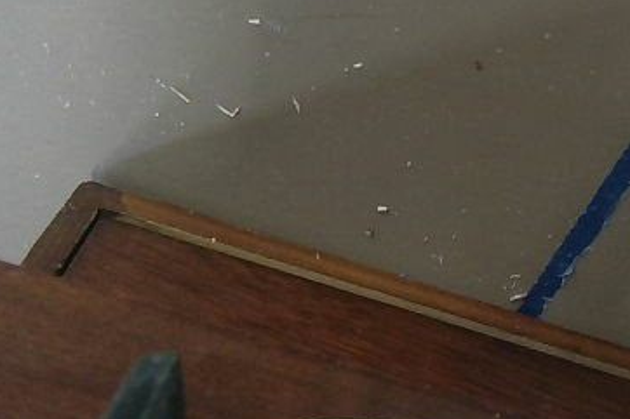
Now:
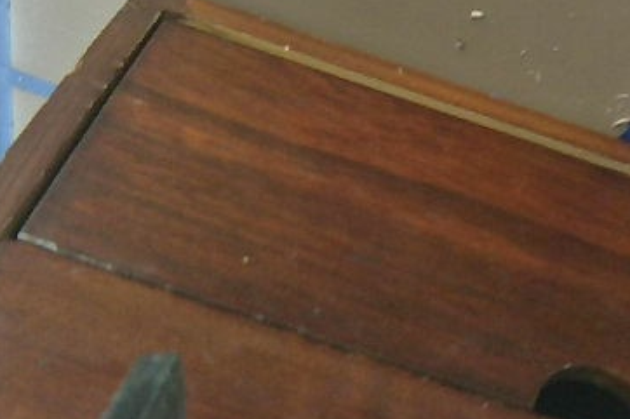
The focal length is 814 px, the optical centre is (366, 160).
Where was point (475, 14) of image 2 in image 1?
[381, 209]
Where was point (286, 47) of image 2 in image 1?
[213, 239]
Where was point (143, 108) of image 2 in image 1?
hidden
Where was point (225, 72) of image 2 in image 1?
[155, 267]
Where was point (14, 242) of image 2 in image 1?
out of view
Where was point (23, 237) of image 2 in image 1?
out of view
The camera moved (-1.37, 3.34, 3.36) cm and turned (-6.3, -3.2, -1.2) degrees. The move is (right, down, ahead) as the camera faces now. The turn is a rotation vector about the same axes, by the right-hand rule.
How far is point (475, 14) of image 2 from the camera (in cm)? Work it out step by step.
Match in image 1: (381, 209)
Lens distortion: small
Without the rotation = (381, 209) rotated by (6.3, 3.2, 1.2) degrees = (426, 120)
Shift in y = 120 − 14 = 106 px
Pixels from centre = 120 − 160 = -40 px
Depth = (focal length × move down − pixels from centre × move ahead) ÷ shift = (814 × 3.34 − (-40) × 3.36) ÷ 106 = (2718.76 − (-134.4)) ÷ 106 = 2853.16 ÷ 106 = 26.9 cm
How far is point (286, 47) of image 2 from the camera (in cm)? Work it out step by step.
Match in image 1: (213, 239)
Lens distortion: small
Without the rotation = (213, 239) rotated by (6.3, 3.2, 1.2) degrees = (260, 146)
Shift in y = 146 − 47 = 99 px
Pixels from centre = 146 − 160 = -14 px
Depth = (focal length × move down − pixels from centre × move ahead) ÷ shift = (814 × 3.34 − (-14) × 3.36) ÷ 99 = (2718.76 − (-47.04)) ÷ 99 = 2765.8 ÷ 99 = 27.9 cm
